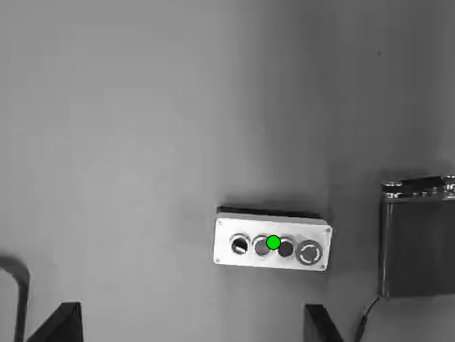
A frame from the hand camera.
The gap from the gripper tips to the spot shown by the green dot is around 40.4 centimeters.
